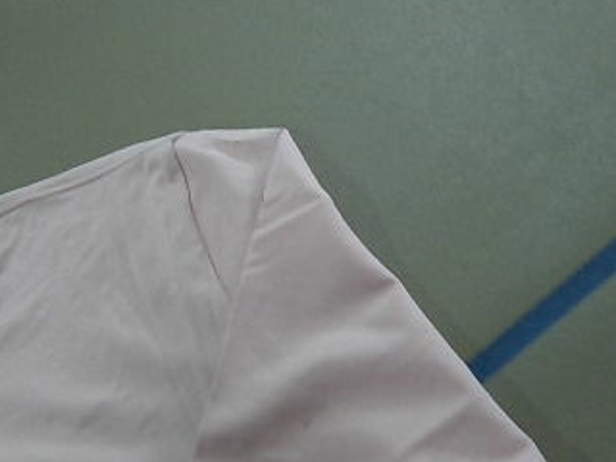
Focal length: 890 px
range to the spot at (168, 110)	0.442 m
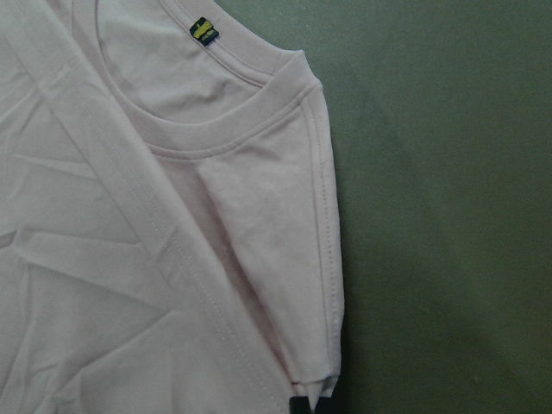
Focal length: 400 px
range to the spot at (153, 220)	0.216 m
